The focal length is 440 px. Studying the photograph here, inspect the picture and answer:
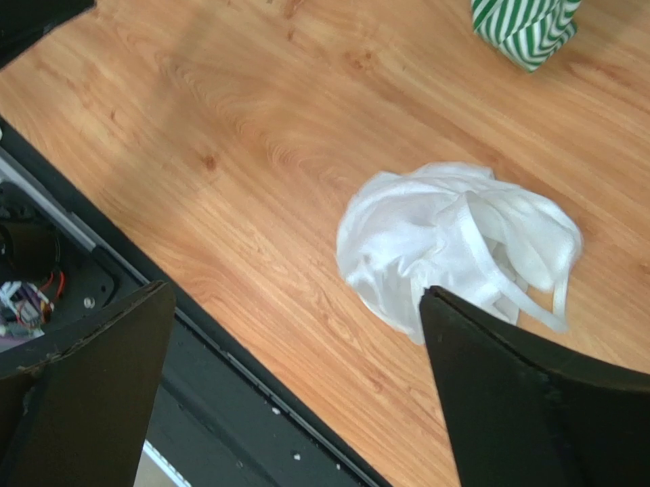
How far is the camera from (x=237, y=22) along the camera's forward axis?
1.376 feet

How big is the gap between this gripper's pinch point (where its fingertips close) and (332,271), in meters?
0.243

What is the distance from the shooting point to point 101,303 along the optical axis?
0.438 meters

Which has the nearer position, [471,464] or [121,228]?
[471,464]

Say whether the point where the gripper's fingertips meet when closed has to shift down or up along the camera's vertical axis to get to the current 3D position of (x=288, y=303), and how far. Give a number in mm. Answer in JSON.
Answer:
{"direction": "down", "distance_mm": 38}

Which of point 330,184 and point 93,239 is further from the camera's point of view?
point 93,239

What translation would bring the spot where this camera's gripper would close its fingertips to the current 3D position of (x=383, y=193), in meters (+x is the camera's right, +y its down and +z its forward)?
(0.055, -0.055, 0.195)

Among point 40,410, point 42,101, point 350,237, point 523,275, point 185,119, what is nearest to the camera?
point 40,410

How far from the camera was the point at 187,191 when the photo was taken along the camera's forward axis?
428 millimetres

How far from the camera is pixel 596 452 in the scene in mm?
65

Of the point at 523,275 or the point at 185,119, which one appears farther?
the point at 185,119

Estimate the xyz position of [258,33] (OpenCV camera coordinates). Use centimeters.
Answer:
(-6.4, -20.2, 41.4)

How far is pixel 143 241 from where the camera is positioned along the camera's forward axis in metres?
0.439

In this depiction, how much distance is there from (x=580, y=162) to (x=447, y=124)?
10.4cm

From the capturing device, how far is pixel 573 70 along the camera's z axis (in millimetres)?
349

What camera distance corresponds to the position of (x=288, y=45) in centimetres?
40.6

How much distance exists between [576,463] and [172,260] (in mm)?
410

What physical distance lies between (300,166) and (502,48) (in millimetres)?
185

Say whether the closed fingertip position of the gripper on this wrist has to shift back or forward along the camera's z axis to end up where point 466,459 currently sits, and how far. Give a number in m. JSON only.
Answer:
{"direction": "back", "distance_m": 0.037}

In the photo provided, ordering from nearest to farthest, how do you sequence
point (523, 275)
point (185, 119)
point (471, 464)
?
point (471, 464) < point (523, 275) < point (185, 119)

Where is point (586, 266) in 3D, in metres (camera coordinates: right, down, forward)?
(0.199, 0.017, 0.344)

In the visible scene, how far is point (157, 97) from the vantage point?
44.0cm

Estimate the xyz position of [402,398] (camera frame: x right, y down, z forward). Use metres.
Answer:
(0.065, 0.131, 0.374)

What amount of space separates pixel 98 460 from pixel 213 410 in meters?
0.344

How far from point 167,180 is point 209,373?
19.7 centimetres

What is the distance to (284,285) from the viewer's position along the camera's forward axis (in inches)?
15.82

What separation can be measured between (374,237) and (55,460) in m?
0.266
